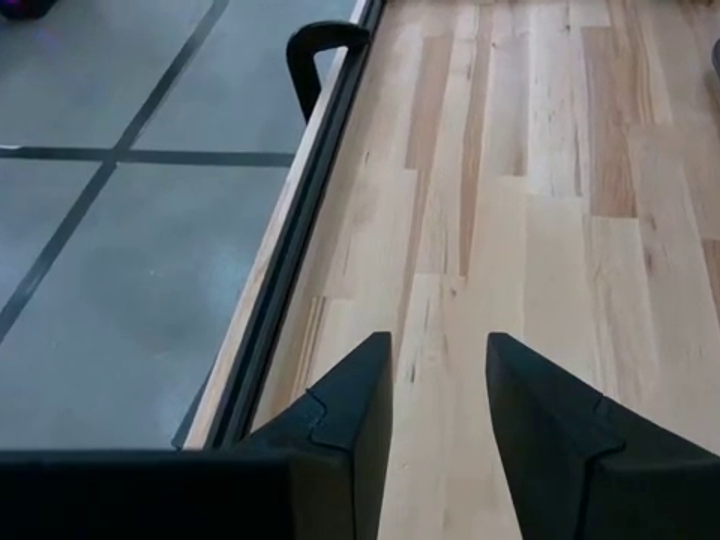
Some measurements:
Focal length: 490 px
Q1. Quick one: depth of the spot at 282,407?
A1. 349 millimetres

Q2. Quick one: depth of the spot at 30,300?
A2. 1716 millimetres

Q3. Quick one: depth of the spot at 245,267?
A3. 1602 millimetres

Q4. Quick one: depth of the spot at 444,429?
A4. 318 millimetres

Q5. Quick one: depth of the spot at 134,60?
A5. 2575 millimetres

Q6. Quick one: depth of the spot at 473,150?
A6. 462 millimetres

